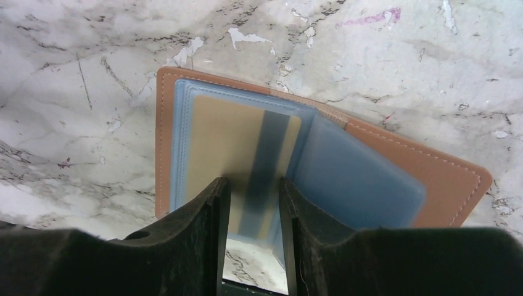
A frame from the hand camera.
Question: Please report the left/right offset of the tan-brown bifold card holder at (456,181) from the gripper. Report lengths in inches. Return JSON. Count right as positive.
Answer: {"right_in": 4.1}

